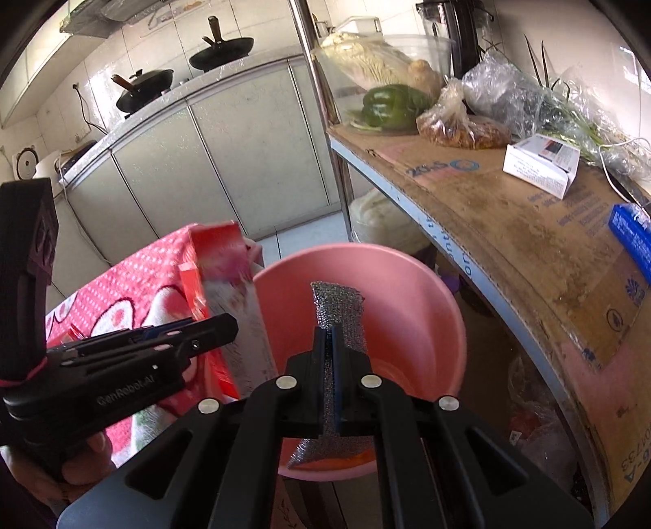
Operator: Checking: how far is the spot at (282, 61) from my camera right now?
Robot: 25.3 inches
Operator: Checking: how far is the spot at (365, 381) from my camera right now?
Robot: 3.0 inches
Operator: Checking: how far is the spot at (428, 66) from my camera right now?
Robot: 9.9 inches
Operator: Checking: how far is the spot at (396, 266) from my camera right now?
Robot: 9.4 inches
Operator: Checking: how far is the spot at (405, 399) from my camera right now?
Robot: 2.6 inches
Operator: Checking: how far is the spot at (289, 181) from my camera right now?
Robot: 38.4 inches
